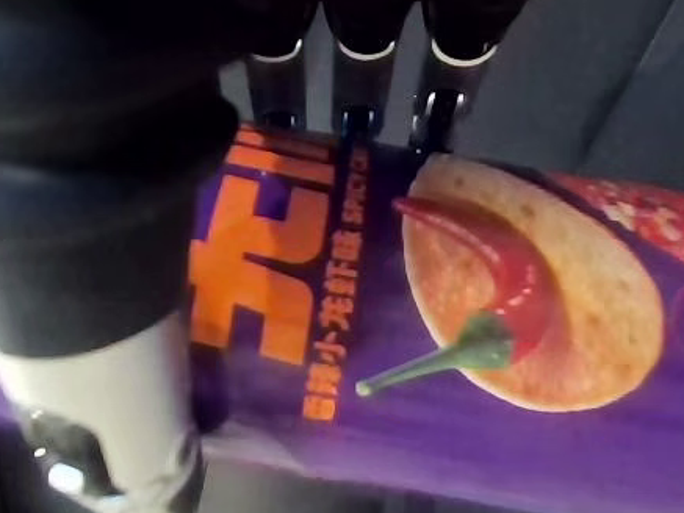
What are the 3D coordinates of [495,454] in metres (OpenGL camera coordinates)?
(0.028, -0.037, -0.094)

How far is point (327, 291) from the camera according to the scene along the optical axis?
0.295 feet

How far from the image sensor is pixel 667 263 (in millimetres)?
102

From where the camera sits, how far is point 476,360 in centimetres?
9.2

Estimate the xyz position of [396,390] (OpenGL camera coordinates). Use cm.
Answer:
(1.0, -2.4, -8.9)

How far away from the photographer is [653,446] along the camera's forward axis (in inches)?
3.76

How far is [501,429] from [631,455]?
2.5 cm

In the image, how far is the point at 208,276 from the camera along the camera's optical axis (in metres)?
0.087

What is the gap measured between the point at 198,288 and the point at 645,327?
8.5 centimetres

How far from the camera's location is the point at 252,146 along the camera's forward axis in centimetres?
9.7

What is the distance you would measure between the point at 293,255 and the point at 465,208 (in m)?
0.037

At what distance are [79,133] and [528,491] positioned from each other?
100mm

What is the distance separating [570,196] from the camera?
0.106m

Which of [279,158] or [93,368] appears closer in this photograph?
[93,368]

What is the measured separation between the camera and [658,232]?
0.105m

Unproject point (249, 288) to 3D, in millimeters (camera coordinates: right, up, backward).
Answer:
(-17, -6, -88)

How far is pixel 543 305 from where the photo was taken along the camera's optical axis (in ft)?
0.313

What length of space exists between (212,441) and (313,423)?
0.065 ft

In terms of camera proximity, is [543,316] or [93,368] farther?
[543,316]

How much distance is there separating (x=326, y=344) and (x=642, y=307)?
0.202 feet
